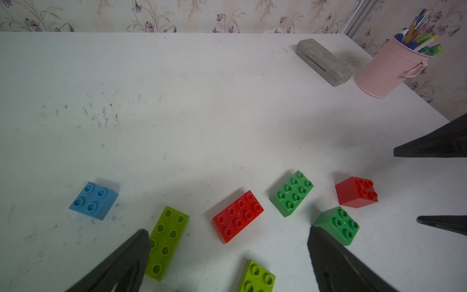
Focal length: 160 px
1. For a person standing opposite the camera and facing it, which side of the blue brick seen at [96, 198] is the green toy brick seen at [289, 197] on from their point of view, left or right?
Left.
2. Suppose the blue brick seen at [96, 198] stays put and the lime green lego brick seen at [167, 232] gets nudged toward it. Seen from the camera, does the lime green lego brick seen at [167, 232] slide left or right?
Left.
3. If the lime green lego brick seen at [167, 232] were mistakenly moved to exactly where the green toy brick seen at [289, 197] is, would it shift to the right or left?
Right.
